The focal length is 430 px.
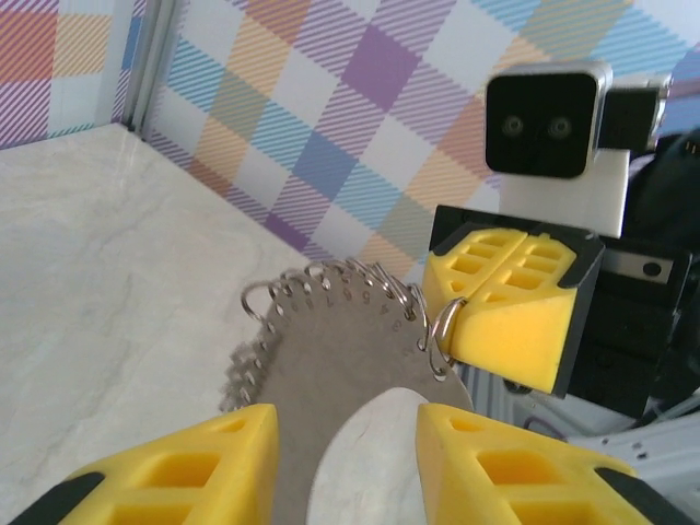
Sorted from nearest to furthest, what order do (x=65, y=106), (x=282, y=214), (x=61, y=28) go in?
(x=61, y=28) < (x=65, y=106) < (x=282, y=214)

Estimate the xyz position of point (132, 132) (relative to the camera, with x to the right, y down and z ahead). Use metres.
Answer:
(-0.380, -0.236, 0.768)

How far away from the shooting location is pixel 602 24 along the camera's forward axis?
51.3 cm

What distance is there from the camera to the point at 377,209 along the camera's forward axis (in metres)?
0.72

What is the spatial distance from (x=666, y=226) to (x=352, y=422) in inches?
16.04

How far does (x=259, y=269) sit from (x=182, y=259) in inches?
4.43

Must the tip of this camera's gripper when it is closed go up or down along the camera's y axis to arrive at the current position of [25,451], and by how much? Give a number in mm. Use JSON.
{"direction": "down", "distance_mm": 117}

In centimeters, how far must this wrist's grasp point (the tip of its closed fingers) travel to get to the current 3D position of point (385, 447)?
47.2

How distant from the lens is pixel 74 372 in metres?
0.41

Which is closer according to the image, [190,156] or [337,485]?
[337,485]

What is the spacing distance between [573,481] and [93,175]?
68.5cm

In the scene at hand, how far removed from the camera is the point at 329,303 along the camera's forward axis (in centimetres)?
15.1

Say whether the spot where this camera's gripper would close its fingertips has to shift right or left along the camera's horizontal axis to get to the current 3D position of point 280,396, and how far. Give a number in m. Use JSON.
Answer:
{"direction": "left", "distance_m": 0.025}

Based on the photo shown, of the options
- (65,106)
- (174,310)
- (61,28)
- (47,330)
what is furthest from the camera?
(65,106)

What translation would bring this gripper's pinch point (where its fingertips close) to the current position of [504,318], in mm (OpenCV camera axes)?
(46, -19, 31)

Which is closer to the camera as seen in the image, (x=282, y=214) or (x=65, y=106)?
(x=65, y=106)

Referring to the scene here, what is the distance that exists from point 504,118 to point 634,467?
1.234ft

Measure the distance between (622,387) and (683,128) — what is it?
533 millimetres

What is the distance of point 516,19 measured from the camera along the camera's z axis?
0.54m

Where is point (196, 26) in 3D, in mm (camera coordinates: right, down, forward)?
(-233, -376, 674)

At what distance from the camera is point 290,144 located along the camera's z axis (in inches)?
28.18

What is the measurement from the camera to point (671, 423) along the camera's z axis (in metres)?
0.40

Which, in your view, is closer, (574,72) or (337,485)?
(574,72)

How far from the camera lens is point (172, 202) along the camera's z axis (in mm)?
646

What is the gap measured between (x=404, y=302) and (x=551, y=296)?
44 mm

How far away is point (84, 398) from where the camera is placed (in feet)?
1.30

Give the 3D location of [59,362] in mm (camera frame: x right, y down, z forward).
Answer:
(-272, 94, 406)
